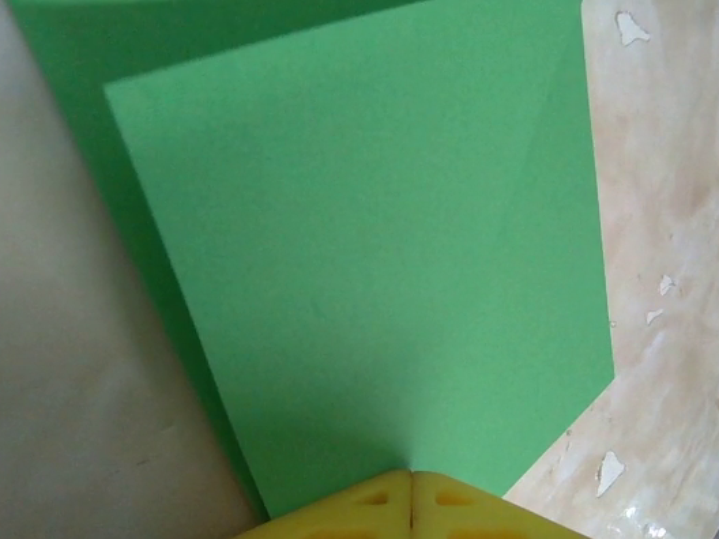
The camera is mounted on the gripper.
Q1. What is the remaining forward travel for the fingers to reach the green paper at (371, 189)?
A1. approx. 1.0 cm

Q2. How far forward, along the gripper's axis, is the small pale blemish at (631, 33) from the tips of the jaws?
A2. approx. 6.9 cm

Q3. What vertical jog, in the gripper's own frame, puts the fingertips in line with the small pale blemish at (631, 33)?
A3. up: 7.4 cm

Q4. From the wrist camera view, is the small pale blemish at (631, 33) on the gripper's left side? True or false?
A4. false

